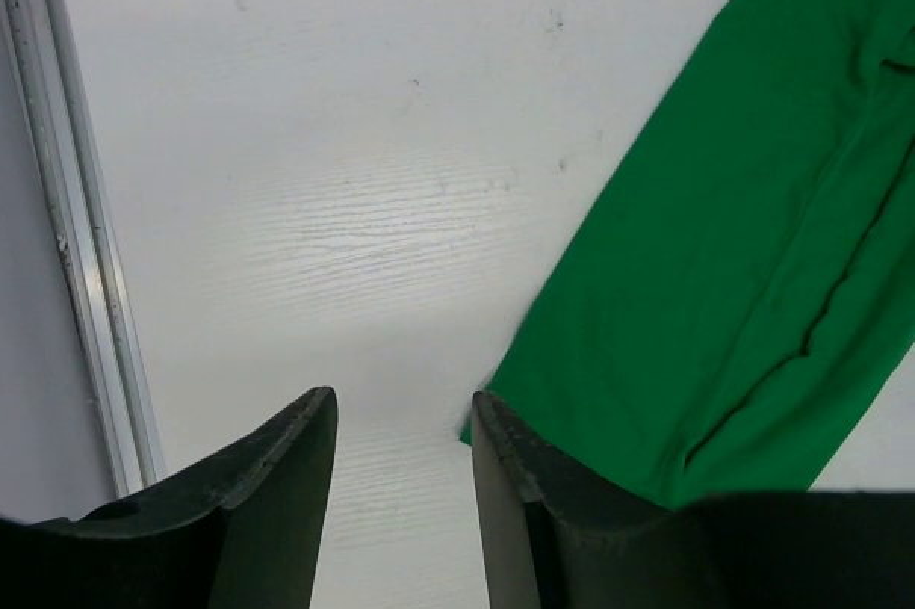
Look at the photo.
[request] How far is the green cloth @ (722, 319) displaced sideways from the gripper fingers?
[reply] For the green cloth @ (722, 319): 0.194 metres right.
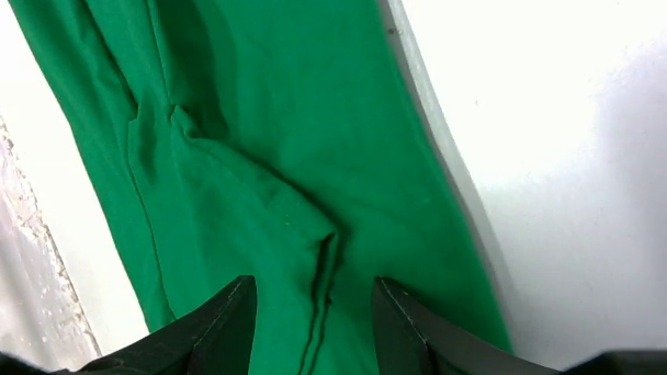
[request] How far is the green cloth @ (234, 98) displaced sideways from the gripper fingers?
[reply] For the green cloth @ (234, 98): 0.032 metres left.
